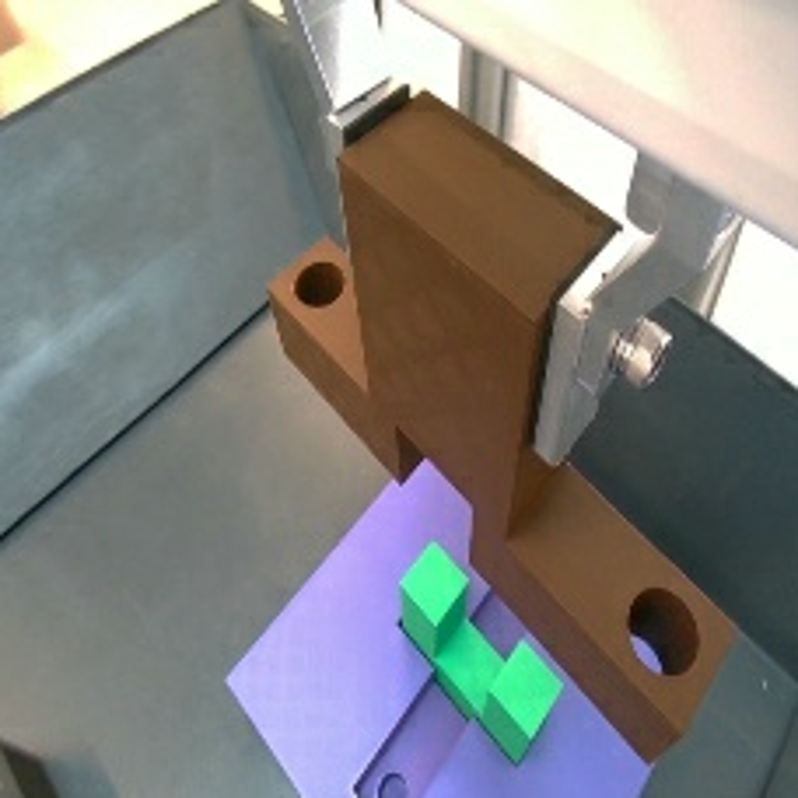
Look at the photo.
How far is the green block at [523, 694] from where the picture was taken? In centimeters, please.
30 centimeters
longest dimension the green block at [523, 694]
In centimeters, please.
5 centimeters
